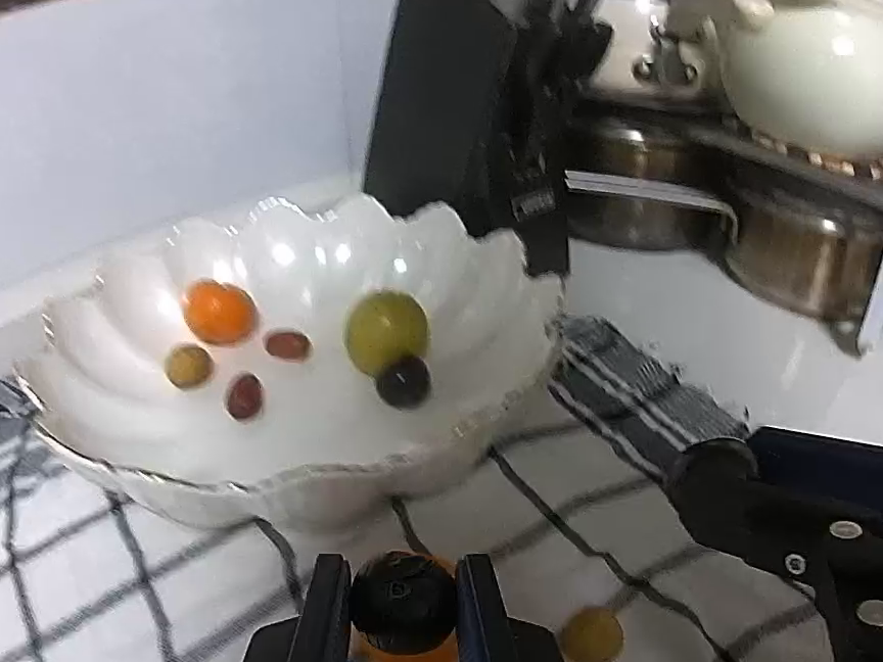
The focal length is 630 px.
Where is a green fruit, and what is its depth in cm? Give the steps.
Pixel: (388, 329)
Opposite edges: (345, 347), (424, 312)
Apparent span = √((424 - 345)² + (347 - 312)²) = 86 px
Physical span ≈ 4.8 cm
Depth = focal length × physical span / apparent span = 630 × 4.8 / 86 = 35.2 cm
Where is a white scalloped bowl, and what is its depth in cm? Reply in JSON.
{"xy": [326, 448], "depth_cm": 31.9}
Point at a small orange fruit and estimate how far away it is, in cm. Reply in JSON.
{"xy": [218, 315], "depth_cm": 37.9}
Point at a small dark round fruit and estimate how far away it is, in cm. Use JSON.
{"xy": [406, 384], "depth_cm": 32.8}
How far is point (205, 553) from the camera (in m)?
0.27
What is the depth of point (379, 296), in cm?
34.8
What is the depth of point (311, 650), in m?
0.09
